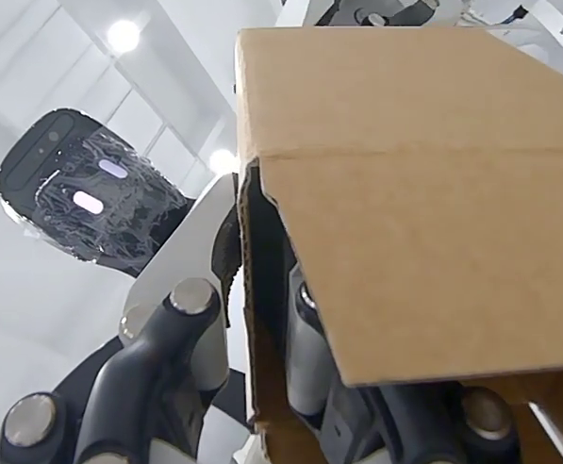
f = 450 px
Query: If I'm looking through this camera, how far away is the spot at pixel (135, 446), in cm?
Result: 6.7
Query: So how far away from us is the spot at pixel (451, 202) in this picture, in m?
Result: 0.079
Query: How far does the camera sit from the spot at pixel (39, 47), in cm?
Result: 362.6
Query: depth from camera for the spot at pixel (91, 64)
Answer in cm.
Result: 392.9
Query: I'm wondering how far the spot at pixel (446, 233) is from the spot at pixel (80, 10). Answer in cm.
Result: 468.4
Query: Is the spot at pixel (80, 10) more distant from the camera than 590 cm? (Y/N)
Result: N
